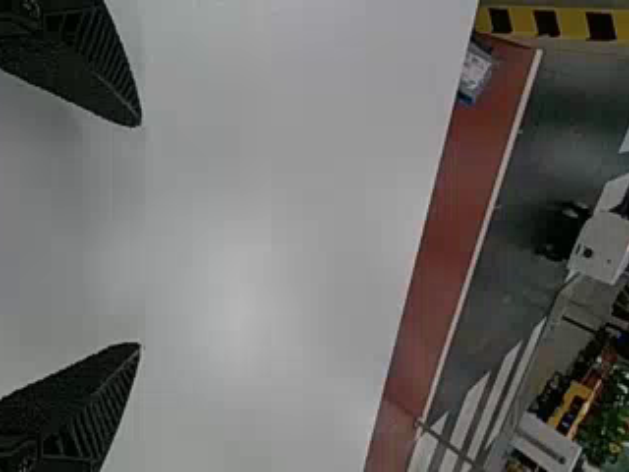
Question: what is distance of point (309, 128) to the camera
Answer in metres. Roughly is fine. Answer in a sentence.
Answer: Looking through the camera, point (309, 128) is about 0.3 meters away.

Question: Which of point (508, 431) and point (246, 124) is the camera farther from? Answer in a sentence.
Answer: Between point (508, 431) and point (246, 124), the more distant from the lens is point (508, 431).

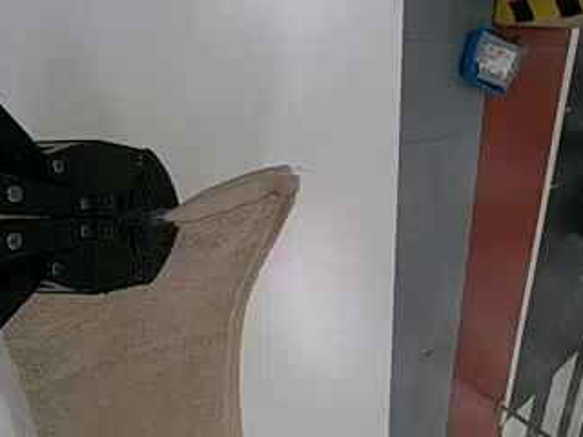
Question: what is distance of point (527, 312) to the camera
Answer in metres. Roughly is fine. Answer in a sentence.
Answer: Looking through the camera, point (527, 312) is about 2.9 meters away.

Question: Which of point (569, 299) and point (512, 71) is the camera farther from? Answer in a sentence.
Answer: Between point (569, 299) and point (512, 71), the more distant from the lens is point (569, 299).

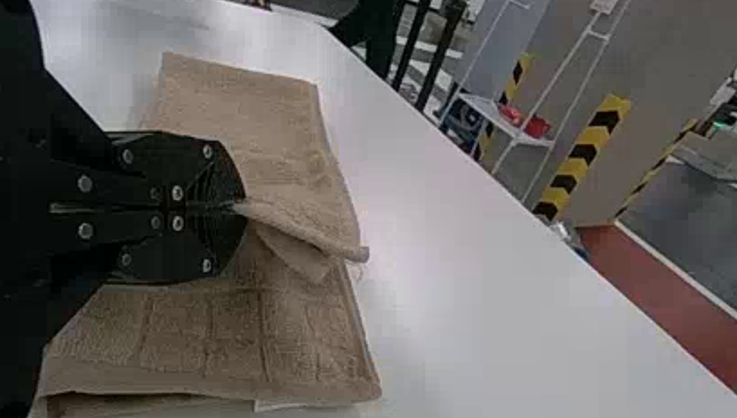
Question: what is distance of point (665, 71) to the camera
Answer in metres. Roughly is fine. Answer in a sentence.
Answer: Looking through the camera, point (665, 71) is about 1.8 meters away.

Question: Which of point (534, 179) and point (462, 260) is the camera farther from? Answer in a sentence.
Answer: Between point (534, 179) and point (462, 260), the more distant from the lens is point (534, 179).

